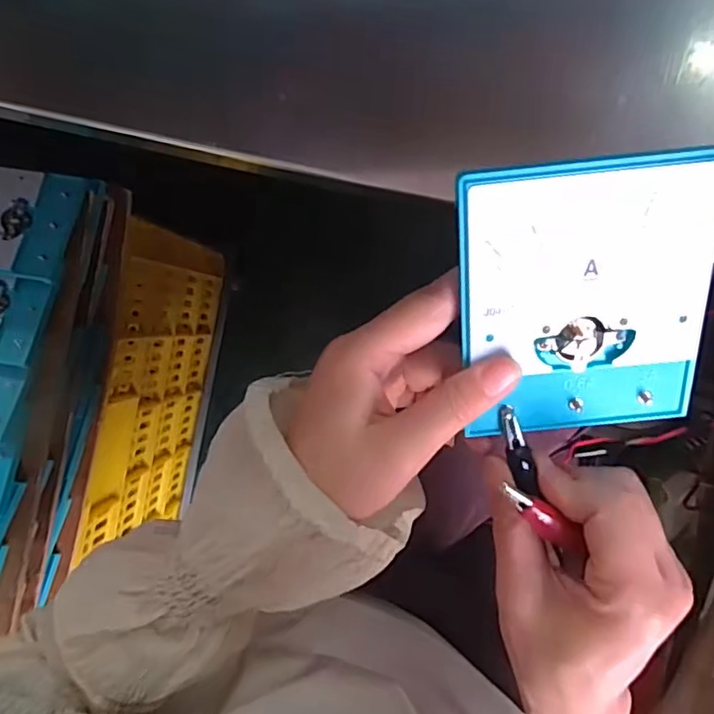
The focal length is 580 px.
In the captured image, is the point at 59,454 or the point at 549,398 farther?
the point at 59,454

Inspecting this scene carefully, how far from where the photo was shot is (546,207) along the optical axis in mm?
210

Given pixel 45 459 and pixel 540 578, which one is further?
pixel 45 459

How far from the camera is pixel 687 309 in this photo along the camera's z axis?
22.7 centimetres

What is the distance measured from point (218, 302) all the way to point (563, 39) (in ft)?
2.292

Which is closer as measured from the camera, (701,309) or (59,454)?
(701,309)

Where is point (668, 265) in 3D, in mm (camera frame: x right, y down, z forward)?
(119, -35, 219)

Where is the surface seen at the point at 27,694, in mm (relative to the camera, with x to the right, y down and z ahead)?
(-158, 163, 285)

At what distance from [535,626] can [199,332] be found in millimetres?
790

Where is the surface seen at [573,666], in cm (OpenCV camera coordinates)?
(8.9, 12.6, 23.5)

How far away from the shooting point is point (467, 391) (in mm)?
234

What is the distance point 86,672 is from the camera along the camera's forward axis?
29.5 cm

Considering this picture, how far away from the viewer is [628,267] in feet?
0.721

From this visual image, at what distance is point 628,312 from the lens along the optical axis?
0.229 meters

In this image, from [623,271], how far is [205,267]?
777 millimetres

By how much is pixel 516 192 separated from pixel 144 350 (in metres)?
0.646

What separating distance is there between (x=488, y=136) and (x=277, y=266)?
65.4cm

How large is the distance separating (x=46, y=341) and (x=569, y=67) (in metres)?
0.468

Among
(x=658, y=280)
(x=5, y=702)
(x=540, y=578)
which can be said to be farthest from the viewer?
(x=5, y=702)

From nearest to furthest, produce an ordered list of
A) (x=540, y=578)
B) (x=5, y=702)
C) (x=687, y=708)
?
(x=540, y=578) → (x=5, y=702) → (x=687, y=708)

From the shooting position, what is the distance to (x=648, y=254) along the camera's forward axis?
217 millimetres

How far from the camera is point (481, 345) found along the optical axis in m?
0.234

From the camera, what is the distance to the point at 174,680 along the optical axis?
0.296 meters
